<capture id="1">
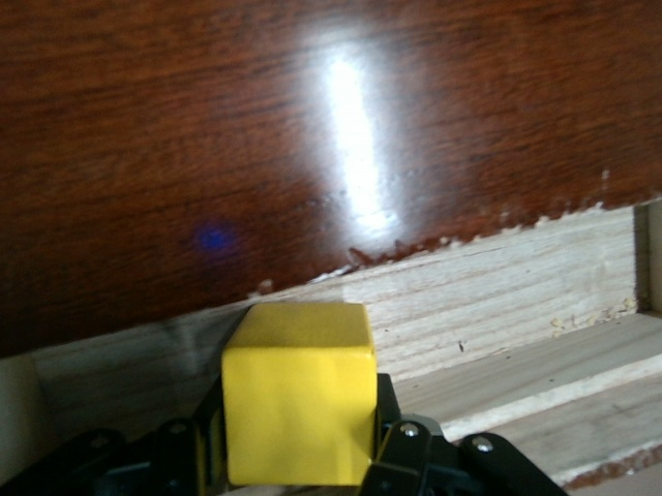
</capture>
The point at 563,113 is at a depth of 0.100 m.
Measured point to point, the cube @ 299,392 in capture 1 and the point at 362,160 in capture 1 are 0.081 m apart.
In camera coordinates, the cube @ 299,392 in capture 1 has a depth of 0.131 m.
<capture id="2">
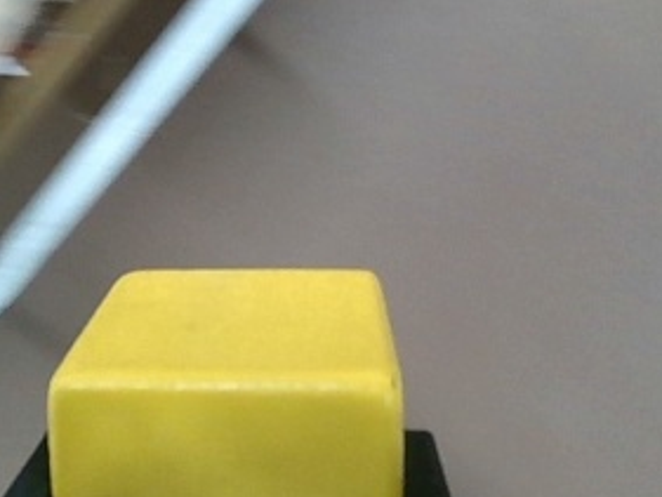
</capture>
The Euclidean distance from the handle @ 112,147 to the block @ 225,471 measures 0.157 m.
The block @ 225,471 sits 0.134 m from the camera.
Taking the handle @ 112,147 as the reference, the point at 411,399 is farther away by 0.173 m.
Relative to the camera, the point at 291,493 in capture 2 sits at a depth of 0.135 m.
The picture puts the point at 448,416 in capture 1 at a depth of 0.168 m.
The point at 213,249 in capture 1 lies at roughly 0.085 m from the camera.
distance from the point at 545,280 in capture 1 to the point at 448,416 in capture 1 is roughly 0.091 m
